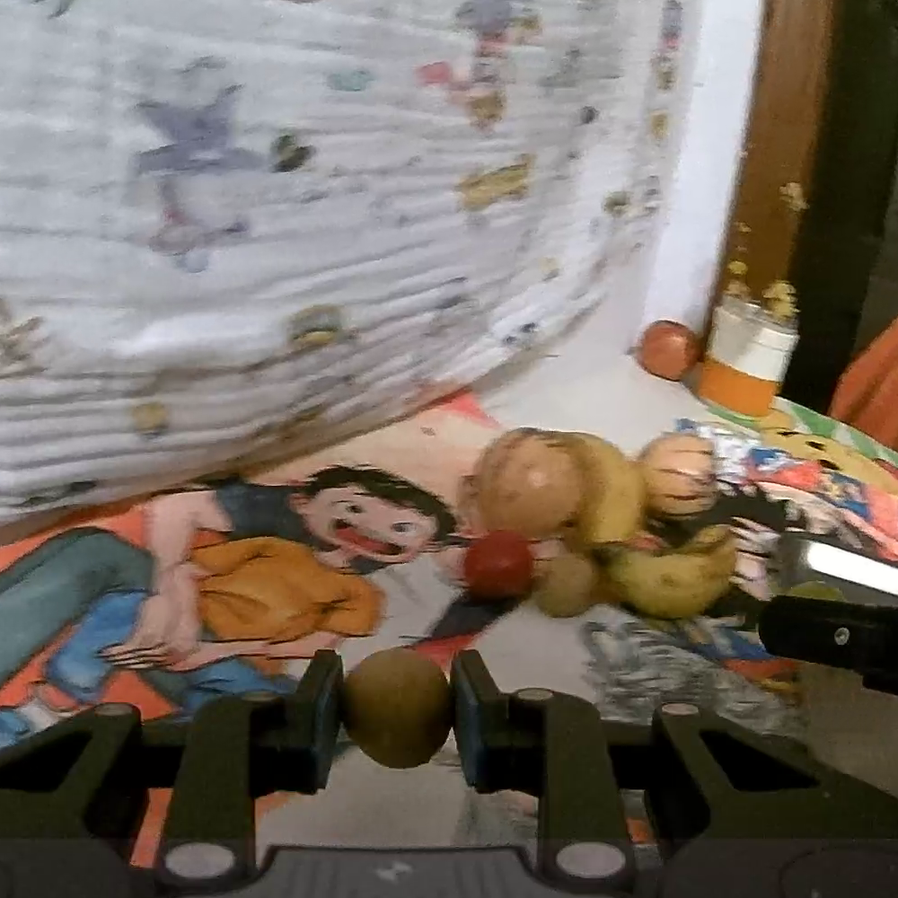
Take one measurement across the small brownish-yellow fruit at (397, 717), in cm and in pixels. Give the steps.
Physical size ≈ 2.7 cm
Edges: (397, 647), (397, 768)
Apparent size = 768 - 647 = 121 px
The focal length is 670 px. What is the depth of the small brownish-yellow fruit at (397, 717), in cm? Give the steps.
Distance from the camera = focal length × physical size / apparent size = 670 × 2.7 / 121 = 15.0 cm
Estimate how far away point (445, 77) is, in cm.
25.2
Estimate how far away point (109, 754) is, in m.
0.080
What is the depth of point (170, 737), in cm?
9.6
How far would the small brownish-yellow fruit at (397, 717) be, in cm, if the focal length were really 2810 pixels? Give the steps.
Distance from the camera = focal length × physical size / apparent size = 2810 × 2.7 / 121 = 62.7 cm
